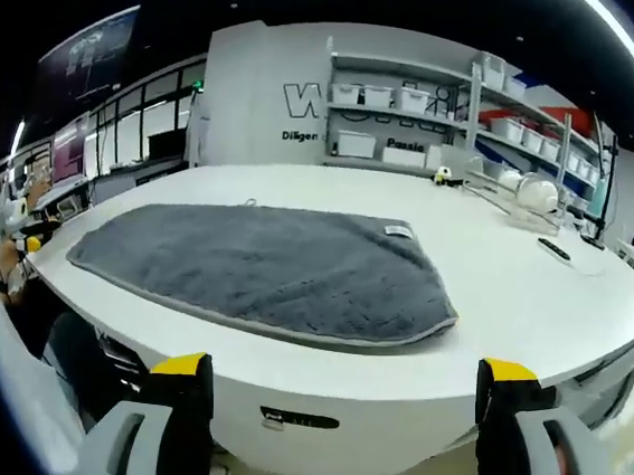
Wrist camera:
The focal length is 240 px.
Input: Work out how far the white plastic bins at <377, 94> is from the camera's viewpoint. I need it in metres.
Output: 2.034 metres
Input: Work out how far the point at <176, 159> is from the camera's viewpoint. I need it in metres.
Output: 2.501 metres
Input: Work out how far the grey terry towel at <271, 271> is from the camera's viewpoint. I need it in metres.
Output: 0.273 metres
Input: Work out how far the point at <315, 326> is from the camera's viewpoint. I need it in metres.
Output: 0.195 metres
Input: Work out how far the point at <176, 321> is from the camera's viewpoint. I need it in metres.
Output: 0.195 metres
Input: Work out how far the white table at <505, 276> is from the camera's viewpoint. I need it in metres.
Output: 0.275 metres
